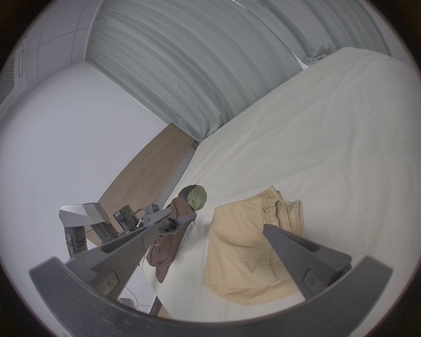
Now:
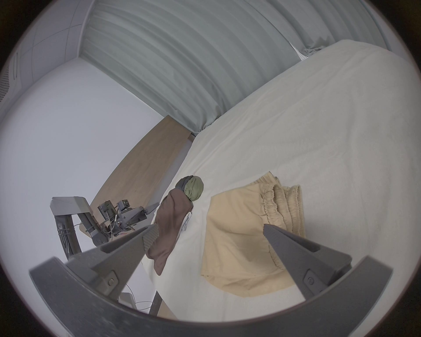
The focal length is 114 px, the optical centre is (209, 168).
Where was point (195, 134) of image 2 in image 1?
[198, 142]
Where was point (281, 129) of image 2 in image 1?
[284, 143]
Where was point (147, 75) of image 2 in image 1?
[152, 83]
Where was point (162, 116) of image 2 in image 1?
[166, 124]
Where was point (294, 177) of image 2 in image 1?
[296, 191]
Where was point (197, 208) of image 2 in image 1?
[200, 218]
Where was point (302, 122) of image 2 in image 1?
[304, 136]
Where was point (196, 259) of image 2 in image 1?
[199, 268]
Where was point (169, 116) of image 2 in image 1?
[173, 124]
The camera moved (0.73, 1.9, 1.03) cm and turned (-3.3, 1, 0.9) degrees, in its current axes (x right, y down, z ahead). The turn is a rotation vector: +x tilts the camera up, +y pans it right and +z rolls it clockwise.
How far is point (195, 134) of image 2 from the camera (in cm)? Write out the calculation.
In image 1: (198, 142)
Lens distortion: small
With the camera's turn undone = (198, 142) rotated by (3.3, -1, -0.9) degrees = (195, 135)
Parallax in y = 135 - 134 = 1 px, too small to triangulate
Depth by eye ≈ 146.9 cm
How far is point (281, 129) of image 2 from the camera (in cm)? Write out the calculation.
In image 1: (284, 143)
Lens distortion: too large to triangulate
Depth by eye ≈ 34.1 cm
